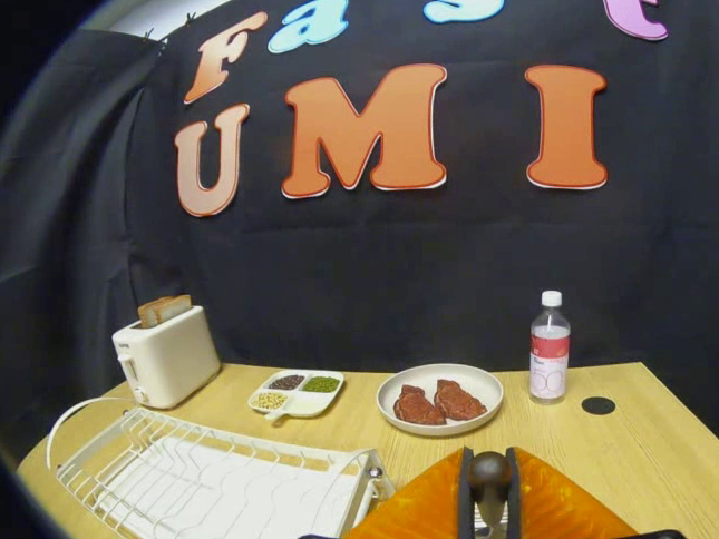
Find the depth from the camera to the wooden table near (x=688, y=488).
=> Roughly 18.6cm
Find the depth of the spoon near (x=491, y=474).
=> Roughly 9.8cm
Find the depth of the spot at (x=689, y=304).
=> Roughly 48.7cm
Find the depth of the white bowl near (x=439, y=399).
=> Roughly 49.3cm
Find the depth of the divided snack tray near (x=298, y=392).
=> Roughly 57.6cm
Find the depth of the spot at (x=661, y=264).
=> Roughly 50.5cm
